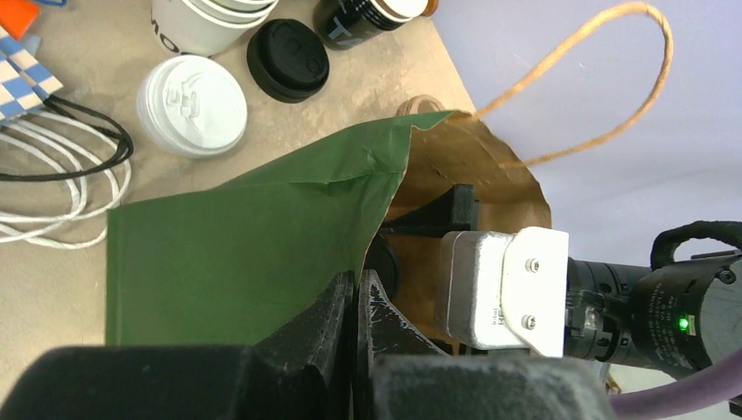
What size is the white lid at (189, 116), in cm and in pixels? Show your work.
Actual span ≈ 8.9 cm
Edges: (177, 153), (209, 59)
Span in the image = √((209 − 177)² + (153 − 59)²) = 99 px
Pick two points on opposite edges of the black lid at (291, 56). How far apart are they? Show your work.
Actual span ≈ 9.0 cm
Edges: (260, 88), (315, 33)
Span in the image = √((315 − 260)² + (88 − 33)²) = 78 px
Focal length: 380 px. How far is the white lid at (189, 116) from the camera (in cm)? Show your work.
Depth = focal length × actual span ÷ span in the image = 380 × 8.9 ÷ 99 = 34.2 cm
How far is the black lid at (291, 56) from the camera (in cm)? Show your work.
Depth = focal length × actual span ÷ span in the image = 380 × 9.0 ÷ 78 = 43.8 cm
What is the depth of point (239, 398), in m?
0.032
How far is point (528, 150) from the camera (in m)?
0.723
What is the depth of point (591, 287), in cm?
19.6
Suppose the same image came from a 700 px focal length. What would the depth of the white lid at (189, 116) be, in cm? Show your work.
Depth = focal length × actual span ÷ span in the image = 700 × 8.9 ÷ 99 = 62.9 cm
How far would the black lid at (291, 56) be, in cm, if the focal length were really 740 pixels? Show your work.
Depth = focal length × actual span ÷ span in the image = 740 × 9.0 ÷ 78 = 85.4 cm
